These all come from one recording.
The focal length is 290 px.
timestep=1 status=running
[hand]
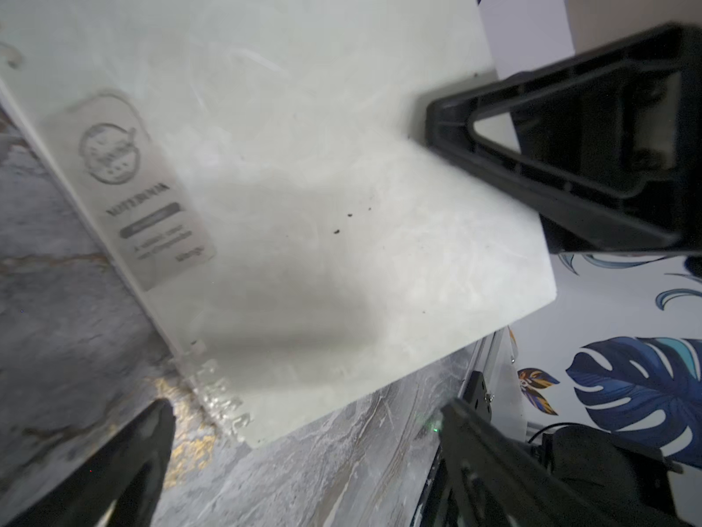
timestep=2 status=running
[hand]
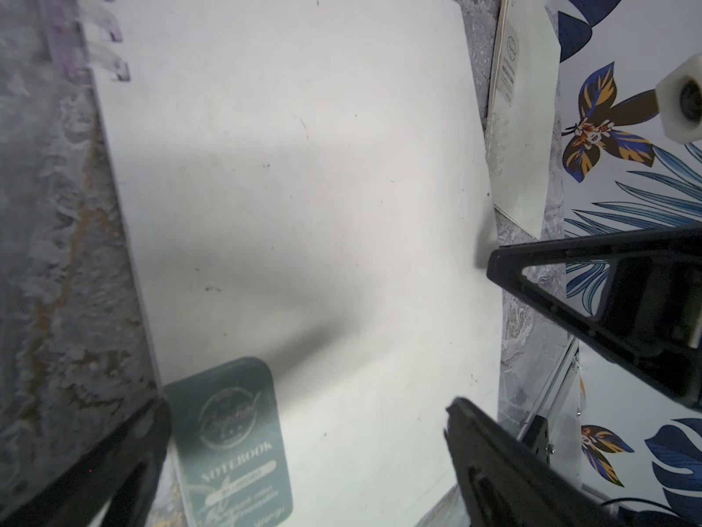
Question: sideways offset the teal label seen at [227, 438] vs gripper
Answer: left: 31mm

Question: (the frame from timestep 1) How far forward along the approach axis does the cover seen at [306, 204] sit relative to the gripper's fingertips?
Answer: about 43mm

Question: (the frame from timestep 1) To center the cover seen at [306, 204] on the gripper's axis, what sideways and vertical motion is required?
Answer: left: 2mm and up: 52mm

